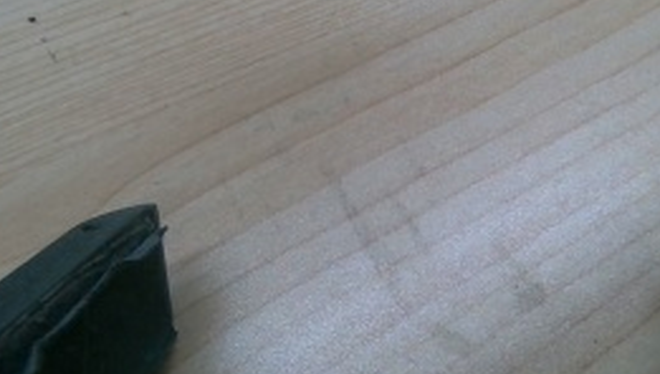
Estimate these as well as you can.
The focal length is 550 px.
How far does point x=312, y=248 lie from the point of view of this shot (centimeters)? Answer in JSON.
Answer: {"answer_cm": 10.4}
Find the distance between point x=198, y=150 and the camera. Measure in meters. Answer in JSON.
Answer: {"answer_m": 0.116}
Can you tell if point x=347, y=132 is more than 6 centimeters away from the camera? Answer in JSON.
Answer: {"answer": true}
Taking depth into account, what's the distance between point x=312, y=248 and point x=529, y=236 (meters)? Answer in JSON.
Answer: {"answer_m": 0.041}
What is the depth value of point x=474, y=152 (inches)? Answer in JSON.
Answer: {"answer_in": 4.3}
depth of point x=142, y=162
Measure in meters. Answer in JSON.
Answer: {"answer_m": 0.116}
